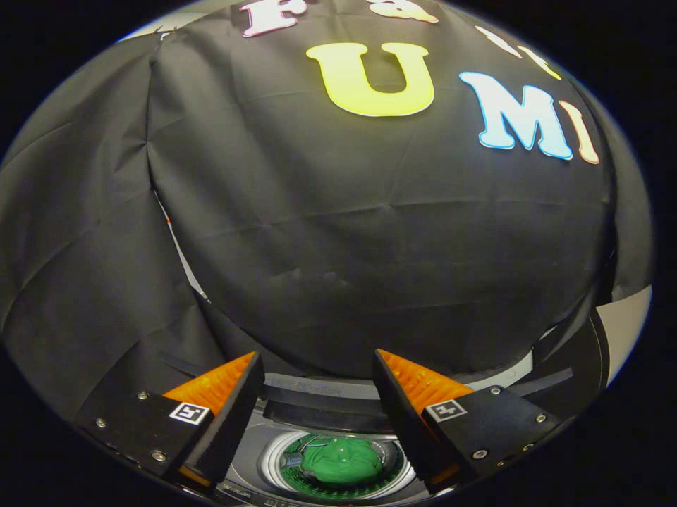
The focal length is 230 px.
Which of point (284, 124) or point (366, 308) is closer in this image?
point (284, 124)

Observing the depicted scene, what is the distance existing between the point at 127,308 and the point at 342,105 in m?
0.794

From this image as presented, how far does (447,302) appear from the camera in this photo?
70.7cm

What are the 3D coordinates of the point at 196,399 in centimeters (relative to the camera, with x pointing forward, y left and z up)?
(7.3, 6.7, -8.0)

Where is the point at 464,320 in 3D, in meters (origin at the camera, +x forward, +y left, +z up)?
(0.732, -0.471, -0.278)

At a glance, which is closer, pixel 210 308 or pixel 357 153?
pixel 357 153

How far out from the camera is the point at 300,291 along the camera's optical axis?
66.8 centimetres

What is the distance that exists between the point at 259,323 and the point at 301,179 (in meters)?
0.529

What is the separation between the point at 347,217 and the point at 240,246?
297 millimetres

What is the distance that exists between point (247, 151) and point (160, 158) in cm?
23.7

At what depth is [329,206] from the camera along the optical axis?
1.901ft

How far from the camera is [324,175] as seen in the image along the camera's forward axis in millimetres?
545

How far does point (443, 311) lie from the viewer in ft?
2.365

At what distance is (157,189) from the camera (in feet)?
1.404

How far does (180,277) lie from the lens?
0.512 meters

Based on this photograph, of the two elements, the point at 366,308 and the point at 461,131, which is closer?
the point at 461,131

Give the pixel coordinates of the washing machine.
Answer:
[259,461]

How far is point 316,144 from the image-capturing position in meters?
0.510
